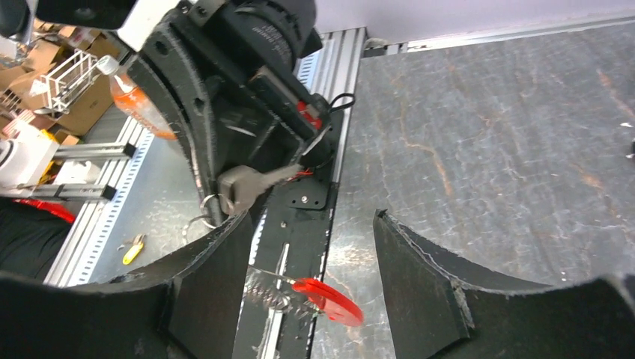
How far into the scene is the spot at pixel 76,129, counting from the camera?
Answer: The camera is 219.6 centimetres from the spot at pixel 76,129.
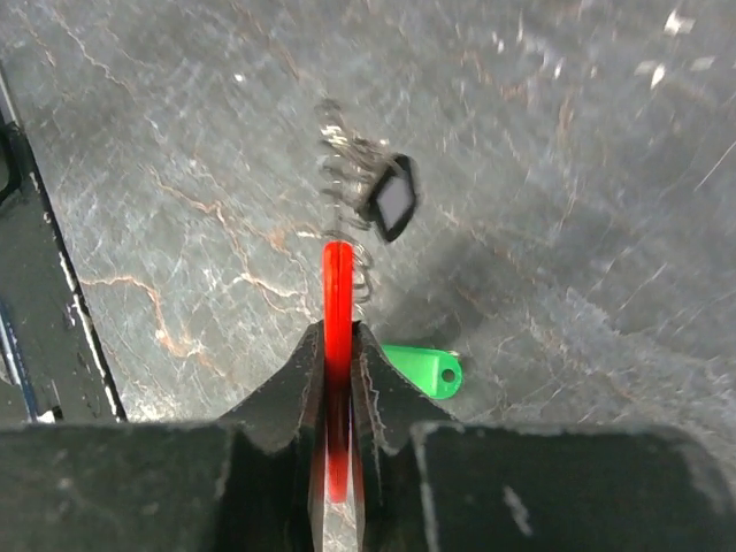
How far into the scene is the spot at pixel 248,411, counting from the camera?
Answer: The camera is 8.3 centimetres from the spot at pixel 248,411.
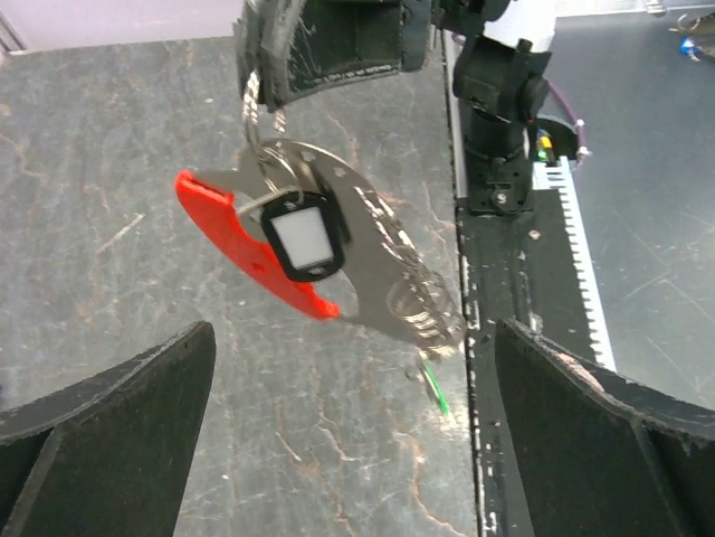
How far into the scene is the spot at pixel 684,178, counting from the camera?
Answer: The camera is 52.6 centimetres from the spot at pixel 684,178.
